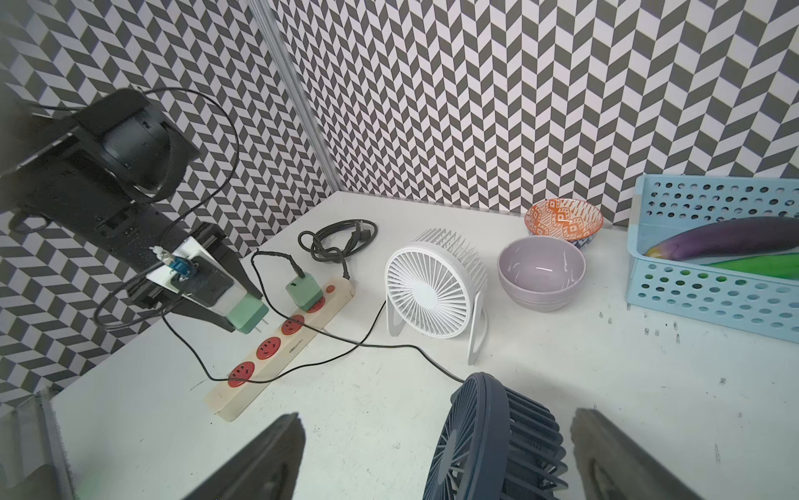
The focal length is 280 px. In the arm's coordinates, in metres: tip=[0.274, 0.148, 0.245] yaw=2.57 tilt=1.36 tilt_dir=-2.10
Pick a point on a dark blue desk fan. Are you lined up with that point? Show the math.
Dark blue desk fan: pixel (487, 446)
Where the gripper would land if lowered vertically: below the image
Error right in the image ≈ 0.024 m
Error up in the image ≈ 0.024 m
Image right, in the arm's axes = (cos(yaw), sin(yaw)) = (cos(2.57), sin(2.57)) = (-0.841, 0.541)
Image up, in the arm's axes = (-sin(yaw), cos(yaw)) = (-0.541, -0.841)
Move = error right × image right + error up × image up = 0.024 × (-0.841, 0.541) + 0.024 × (-0.541, -0.841) = (-0.033, -0.007) m
Goal = tip + move = (0.274, 0.148) + (-0.033, -0.007) = (0.241, 0.141) m
Distance to move = √((-0.033)² + (-0.007)²) = 0.034 m
Lined up (within 0.02 m)? 0.034 ≥ 0.02, so no
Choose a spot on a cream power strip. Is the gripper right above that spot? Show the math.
Cream power strip: pixel (298, 342)
Where the gripper would land if lowered vertically: below the image
Error right in the image ≈ -0.234 m
Error up in the image ≈ 0.217 m
Image right, in the arm's axes = (cos(yaw), sin(yaw)) = (cos(2.57), sin(2.57)) = (-0.841, 0.541)
Image up, in the arm's axes = (-sin(yaw), cos(yaw)) = (-0.541, -0.841)
Move = error right × image right + error up × image up = -0.234 × (-0.841, 0.541) + 0.217 × (-0.541, -0.841) = (0.079, -0.309) m
Goal = tip + move = (0.274, 0.148) + (0.079, -0.309) = (0.353, -0.161) m
Distance to move = √(0.079² + (-0.309)²) = 0.319 m
Lined up (within 0.02 m)? 0.319 ≥ 0.02, so no
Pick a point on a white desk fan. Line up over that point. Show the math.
White desk fan: pixel (427, 290)
Where the gripper would land if lowered vertically: below the image
Error right in the image ≈ -0.017 m
Error up in the image ≈ 0.200 m
Image right, in the arm's axes = (cos(yaw), sin(yaw)) = (cos(2.57), sin(2.57)) = (-0.841, 0.541)
Image up, in the arm's axes = (-sin(yaw), cos(yaw)) = (-0.541, -0.841)
Move = error right × image right + error up × image up = -0.017 × (-0.841, 0.541) + 0.200 × (-0.541, -0.841) = (-0.094, -0.177) m
Goal = tip + move = (0.274, 0.148) + (-0.094, -0.177) = (0.180, -0.029) m
Distance to move = √((-0.094)² + (-0.177)²) = 0.200 m
Already lined up (within 0.02 m)? 0.200 ≥ 0.02, so no
